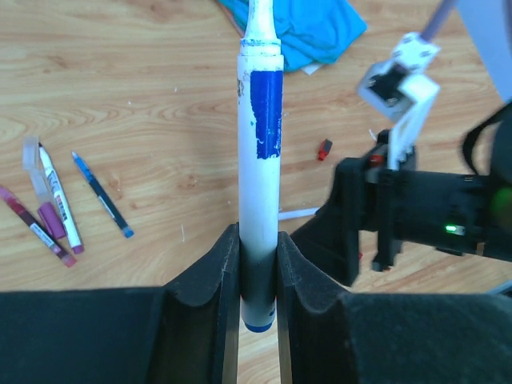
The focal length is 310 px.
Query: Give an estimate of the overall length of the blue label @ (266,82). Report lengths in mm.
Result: At full length, the blue label @ (266,82) measures close to 26 millimetres.
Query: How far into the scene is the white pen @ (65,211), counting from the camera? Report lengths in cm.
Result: Along the camera's viewing axis, the white pen @ (65,211) is 33.8 centimetres out.
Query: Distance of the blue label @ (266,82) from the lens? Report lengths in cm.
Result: The estimated depth of the blue label @ (266,82) from the camera is 9.4 centimetres.
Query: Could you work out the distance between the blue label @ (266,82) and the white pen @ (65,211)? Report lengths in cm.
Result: The distance from the blue label @ (266,82) to the white pen @ (65,211) is 33.1 centimetres.
